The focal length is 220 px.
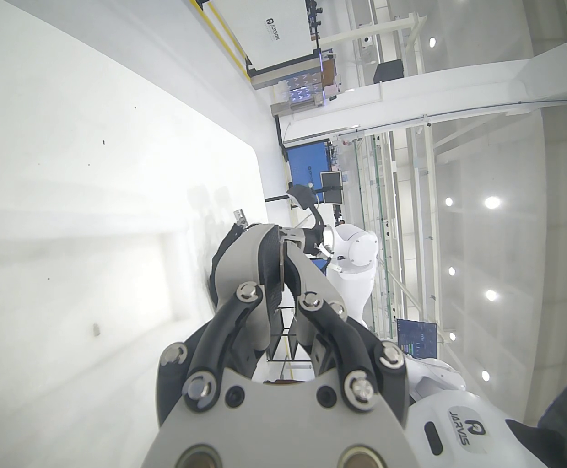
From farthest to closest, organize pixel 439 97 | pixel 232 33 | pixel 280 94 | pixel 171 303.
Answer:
pixel 280 94
pixel 439 97
pixel 232 33
pixel 171 303

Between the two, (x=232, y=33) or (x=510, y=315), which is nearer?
(x=232, y=33)

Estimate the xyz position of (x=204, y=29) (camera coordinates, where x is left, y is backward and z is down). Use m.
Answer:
(0.775, -2.050, -2.010)

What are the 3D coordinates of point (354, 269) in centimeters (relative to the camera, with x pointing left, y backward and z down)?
(-15.9, -49.3, 8.0)

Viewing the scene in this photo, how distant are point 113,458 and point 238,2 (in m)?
3.248

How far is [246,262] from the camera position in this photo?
0.107m

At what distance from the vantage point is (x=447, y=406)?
0.426 metres

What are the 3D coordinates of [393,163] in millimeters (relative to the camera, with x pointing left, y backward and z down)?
(-2385, -4764, -1524)

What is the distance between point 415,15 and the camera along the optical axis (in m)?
3.575

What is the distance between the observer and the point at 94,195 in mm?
229

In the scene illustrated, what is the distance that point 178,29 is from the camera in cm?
164.5

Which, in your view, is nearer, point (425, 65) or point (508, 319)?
point (508, 319)

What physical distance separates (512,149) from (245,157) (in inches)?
165.10

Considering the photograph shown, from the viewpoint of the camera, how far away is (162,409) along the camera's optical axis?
0.191ft

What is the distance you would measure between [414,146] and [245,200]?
4.885 metres

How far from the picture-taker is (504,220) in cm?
322.9

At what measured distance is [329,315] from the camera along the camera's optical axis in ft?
0.270

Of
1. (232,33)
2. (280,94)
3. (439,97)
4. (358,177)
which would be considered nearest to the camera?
(232,33)

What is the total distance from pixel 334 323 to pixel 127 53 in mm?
1786

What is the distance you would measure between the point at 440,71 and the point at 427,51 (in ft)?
4.913

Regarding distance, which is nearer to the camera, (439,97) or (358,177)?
(439,97)

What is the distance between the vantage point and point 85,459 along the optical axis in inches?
6.71

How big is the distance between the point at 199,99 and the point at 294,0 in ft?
4.856
